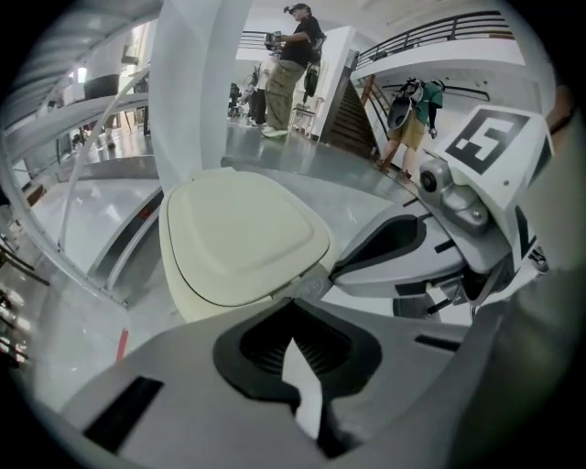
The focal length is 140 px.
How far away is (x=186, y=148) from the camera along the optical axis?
13.67 inches

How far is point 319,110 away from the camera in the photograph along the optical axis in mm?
1674

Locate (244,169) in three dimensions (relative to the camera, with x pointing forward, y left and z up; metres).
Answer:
(0.579, 0.213, 0.286)

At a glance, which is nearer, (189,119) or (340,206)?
(189,119)

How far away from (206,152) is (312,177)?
0.47m

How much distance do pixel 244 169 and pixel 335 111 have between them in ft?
6.80

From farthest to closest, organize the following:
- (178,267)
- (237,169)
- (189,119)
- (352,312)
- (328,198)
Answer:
(328,198) > (237,169) > (189,119) > (178,267) > (352,312)

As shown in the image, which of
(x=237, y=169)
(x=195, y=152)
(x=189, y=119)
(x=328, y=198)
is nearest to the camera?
(x=189, y=119)

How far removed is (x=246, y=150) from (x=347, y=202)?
26.29 inches

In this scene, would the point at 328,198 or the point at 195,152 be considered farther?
the point at 328,198

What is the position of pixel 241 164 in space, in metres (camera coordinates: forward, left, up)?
(0.568, 0.228, 0.305)

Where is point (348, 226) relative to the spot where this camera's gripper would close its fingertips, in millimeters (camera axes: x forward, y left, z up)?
(729, -352, 85)

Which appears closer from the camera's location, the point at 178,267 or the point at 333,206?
the point at 178,267

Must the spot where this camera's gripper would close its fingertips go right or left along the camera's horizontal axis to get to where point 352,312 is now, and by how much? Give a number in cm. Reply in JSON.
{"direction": "right", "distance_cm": 3.0}

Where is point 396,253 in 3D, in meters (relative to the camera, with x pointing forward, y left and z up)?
(0.086, -0.076, -0.016)

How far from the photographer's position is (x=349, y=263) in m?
0.12

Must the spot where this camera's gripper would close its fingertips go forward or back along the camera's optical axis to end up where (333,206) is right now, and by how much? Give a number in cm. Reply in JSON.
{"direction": "forward", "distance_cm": 63.4}

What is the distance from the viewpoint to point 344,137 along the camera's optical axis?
82.43 inches

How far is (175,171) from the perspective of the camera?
395 mm

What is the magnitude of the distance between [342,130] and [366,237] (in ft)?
9.44

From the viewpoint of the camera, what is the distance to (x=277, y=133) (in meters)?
1.28

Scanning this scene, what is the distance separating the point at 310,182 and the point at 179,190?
57.3 cm

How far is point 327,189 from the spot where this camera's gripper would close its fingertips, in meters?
0.65

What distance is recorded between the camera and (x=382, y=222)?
0.12 metres

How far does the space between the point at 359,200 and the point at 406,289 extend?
2.462 feet

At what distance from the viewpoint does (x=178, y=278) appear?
0.315ft

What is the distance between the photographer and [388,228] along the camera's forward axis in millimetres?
110
